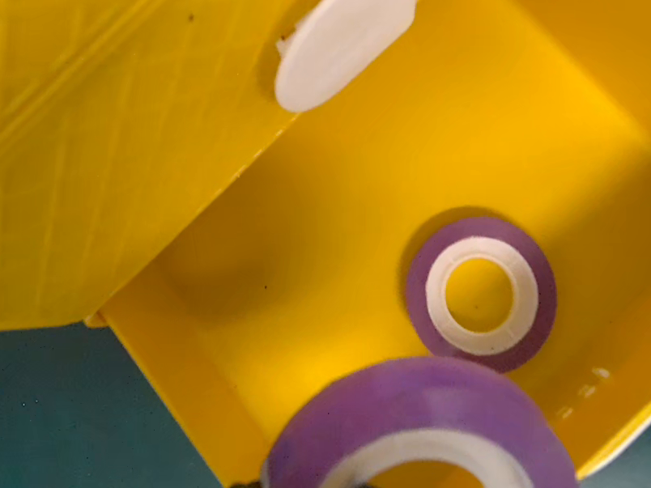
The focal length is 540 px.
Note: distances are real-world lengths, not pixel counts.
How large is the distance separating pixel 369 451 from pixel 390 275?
0.400ft

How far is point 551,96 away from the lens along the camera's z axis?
0.675 feet

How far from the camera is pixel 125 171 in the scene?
10.3 cm

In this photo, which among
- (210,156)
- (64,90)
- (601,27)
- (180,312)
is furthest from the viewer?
(180,312)

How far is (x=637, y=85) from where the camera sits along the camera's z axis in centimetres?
18.6

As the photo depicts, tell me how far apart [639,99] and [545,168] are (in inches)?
1.46

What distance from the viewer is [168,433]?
0.214 m

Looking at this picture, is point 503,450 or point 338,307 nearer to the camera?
point 503,450

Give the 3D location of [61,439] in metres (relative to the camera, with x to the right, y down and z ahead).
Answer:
(-0.106, 0.073, 0.219)

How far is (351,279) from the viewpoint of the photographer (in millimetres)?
207

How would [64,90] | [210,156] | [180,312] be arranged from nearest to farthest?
1. [64,90]
2. [210,156]
3. [180,312]

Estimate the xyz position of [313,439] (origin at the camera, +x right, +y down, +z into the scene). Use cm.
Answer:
(-0.2, 2.9, 8.7)

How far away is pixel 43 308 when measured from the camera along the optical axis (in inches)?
4.76

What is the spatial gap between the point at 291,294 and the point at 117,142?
0.122 meters

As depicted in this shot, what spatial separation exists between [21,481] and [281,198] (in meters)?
0.149

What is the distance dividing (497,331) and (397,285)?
0.125ft

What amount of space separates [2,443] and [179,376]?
10.1 centimetres

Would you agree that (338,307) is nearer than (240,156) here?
No

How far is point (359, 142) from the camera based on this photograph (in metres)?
0.211

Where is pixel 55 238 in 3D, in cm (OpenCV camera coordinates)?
(-5.2, -0.1, 10.2)

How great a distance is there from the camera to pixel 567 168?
0.203 metres

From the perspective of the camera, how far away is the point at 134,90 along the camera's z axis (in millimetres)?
86
